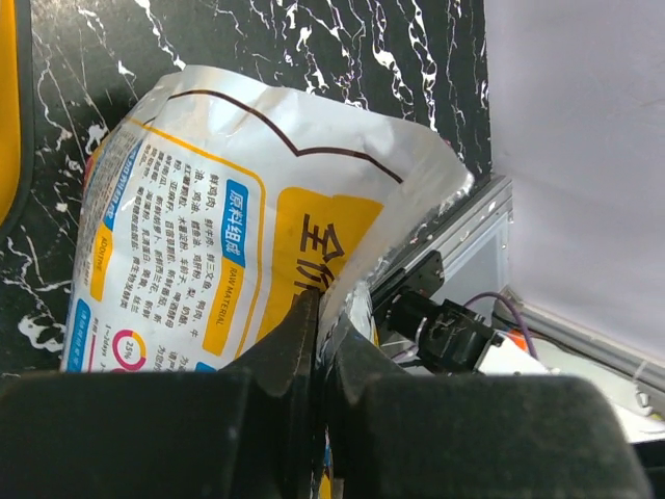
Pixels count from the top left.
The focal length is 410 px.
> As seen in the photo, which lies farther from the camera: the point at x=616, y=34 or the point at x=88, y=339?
point at x=616, y=34
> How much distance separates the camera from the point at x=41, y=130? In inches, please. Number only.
10.1
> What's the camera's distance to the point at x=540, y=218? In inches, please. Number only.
25.5
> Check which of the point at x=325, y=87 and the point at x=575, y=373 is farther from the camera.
point at x=575, y=373
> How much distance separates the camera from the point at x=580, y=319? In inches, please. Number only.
28.0
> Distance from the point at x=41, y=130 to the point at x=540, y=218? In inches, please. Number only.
25.8
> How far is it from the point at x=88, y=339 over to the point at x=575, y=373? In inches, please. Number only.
28.9
